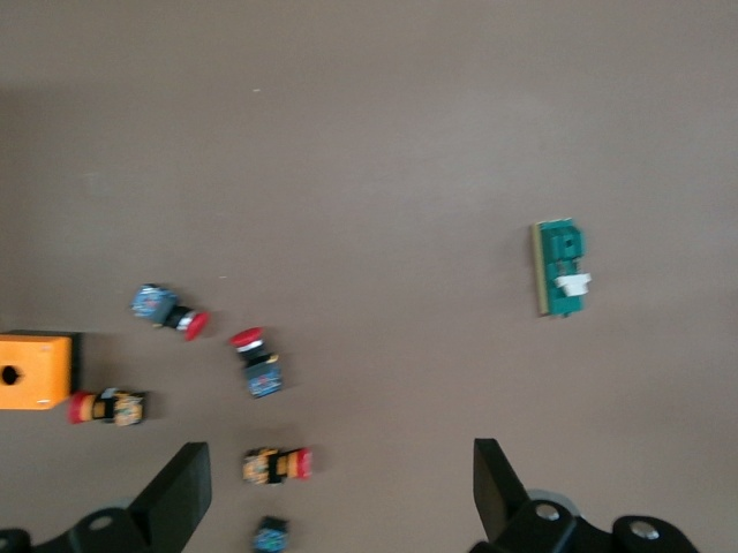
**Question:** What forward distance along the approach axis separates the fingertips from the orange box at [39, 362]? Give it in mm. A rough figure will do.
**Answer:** 293

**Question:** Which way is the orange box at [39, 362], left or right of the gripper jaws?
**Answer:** left

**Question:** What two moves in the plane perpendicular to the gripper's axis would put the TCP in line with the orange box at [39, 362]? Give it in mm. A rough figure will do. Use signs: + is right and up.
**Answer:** (-337, -48)

